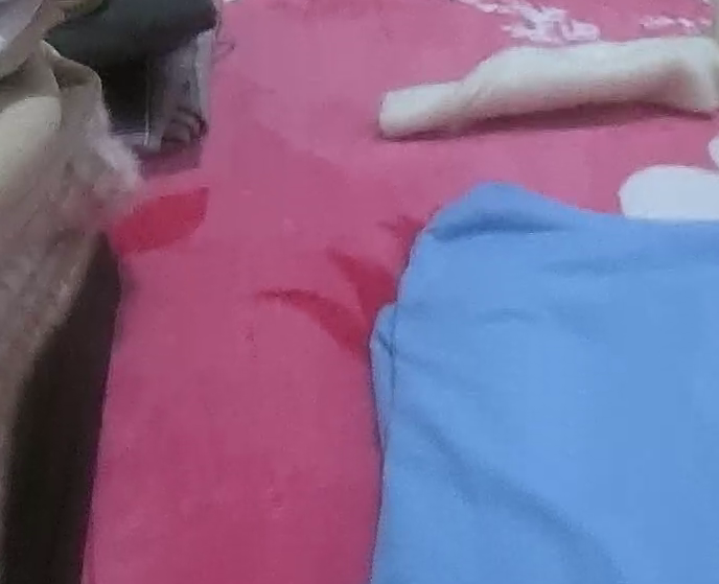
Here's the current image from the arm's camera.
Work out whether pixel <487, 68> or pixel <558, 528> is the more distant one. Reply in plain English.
Probably pixel <487, 68>.
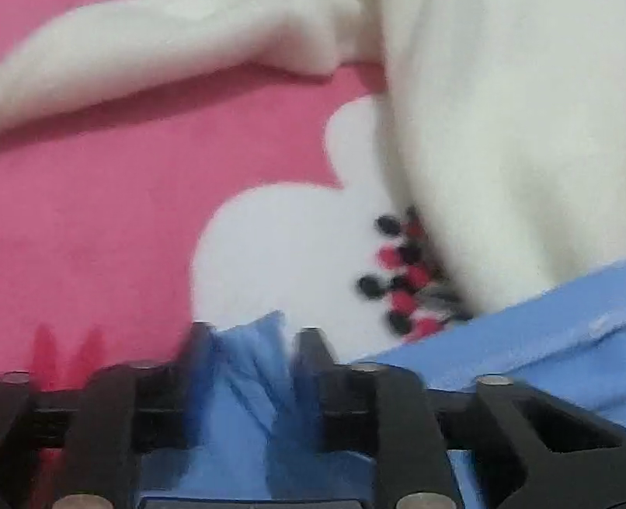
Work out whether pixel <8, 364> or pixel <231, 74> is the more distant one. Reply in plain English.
Probably pixel <231, 74>.
